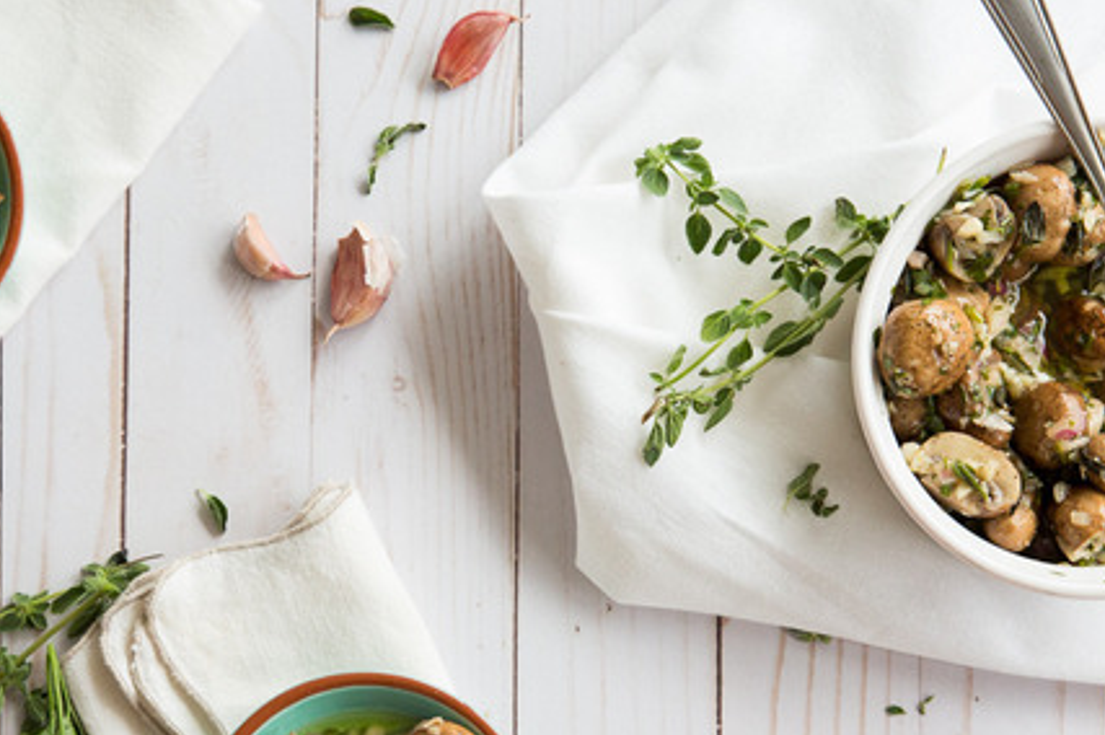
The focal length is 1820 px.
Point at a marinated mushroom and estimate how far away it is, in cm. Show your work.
Position in the image: (963, 474)
Edges: (901, 446), (1018, 500)
Size in the image = √((1018 - 901)² + (500 - 446)²) = 129 px
Actual size ≈ 3.6 cm
Distance from the camera = focal length × actual size / size in the image = 1820 × 3.6 / 129 = 50.8 cm
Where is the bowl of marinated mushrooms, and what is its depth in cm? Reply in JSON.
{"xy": [1095, 361], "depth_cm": 52.1}
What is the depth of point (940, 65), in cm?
56.7
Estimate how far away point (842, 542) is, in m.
0.566
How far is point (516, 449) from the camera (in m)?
0.593
